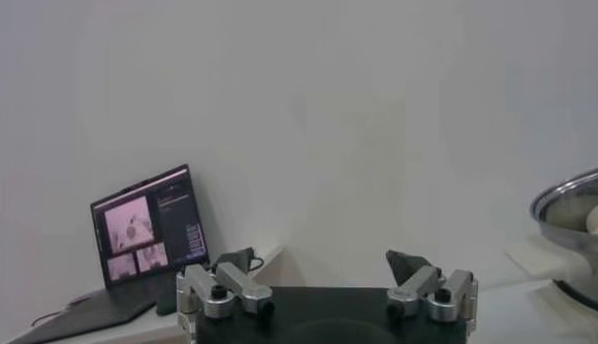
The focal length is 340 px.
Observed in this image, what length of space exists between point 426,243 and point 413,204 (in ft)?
0.279

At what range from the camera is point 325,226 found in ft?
2.529

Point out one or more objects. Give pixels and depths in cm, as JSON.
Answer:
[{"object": "laptop", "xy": [147, 239], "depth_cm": 92.4}]

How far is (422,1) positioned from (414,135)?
26.2 centimetres

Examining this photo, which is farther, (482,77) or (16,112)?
(16,112)

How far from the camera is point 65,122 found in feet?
3.399

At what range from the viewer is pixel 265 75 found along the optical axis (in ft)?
2.593

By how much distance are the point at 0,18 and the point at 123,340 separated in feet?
3.697

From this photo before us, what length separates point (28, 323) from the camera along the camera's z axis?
3.922ft

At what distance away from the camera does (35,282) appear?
116.0cm

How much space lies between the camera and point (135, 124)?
941mm

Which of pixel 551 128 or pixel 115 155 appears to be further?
pixel 115 155

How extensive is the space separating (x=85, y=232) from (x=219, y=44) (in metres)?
0.711

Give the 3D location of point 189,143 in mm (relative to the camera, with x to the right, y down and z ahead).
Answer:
(-282, -75, 884)

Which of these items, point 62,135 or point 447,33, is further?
point 62,135

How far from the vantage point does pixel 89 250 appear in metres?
1.051

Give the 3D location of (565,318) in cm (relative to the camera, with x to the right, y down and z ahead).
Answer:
(26.0, 14.3, 32.1)

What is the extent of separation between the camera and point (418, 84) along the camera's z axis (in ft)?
2.204
